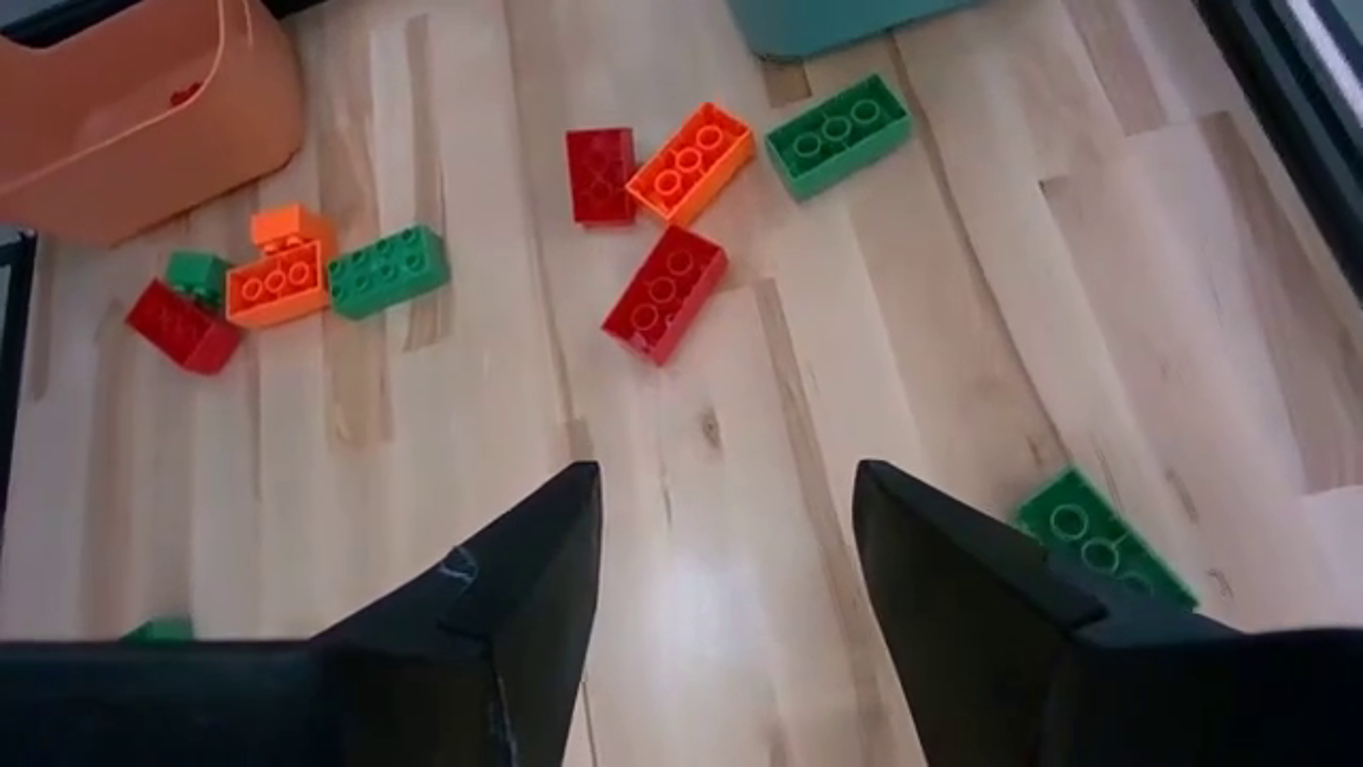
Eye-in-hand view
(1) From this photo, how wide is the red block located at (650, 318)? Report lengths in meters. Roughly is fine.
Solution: 0.04 m
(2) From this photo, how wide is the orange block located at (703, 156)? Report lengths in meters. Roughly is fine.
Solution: 0.04 m
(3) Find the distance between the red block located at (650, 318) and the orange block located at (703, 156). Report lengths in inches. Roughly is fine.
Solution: 4 in
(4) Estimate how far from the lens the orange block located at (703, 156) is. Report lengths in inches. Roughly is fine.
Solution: 14 in
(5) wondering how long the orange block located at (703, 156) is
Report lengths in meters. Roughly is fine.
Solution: 0.06 m
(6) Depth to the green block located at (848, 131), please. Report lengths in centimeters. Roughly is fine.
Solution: 34 cm
